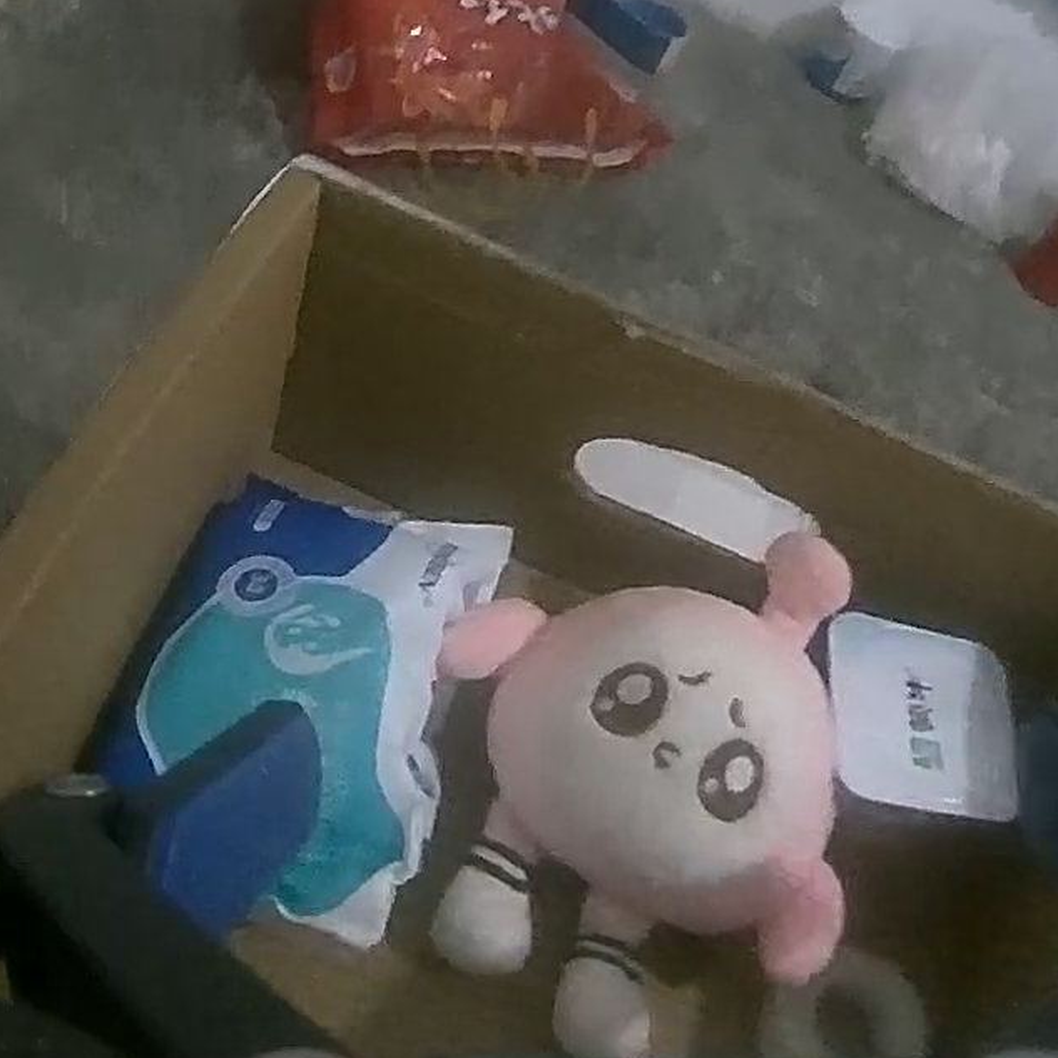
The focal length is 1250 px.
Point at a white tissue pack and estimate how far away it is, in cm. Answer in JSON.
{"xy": [918, 707], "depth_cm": 35.7}
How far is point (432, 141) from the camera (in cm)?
116.2
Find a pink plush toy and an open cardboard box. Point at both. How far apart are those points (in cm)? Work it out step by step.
Pink plush toy: at (686, 769), depth ≈ 30.7 cm
Open cardboard box: at (423, 306), depth ≈ 35.3 cm
Difference in the image plane ≈ 14.2 cm
Depth difference = 35.3 - 30.7 = 4.6 cm
Total distance = √(difference in the image plane² + depth difference²) = √(14.2² + 4.6²) = 14.9 cm
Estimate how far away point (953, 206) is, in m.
1.580
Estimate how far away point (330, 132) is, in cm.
111.3
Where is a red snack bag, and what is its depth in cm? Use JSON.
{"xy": [440, 34], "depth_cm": 112.4}
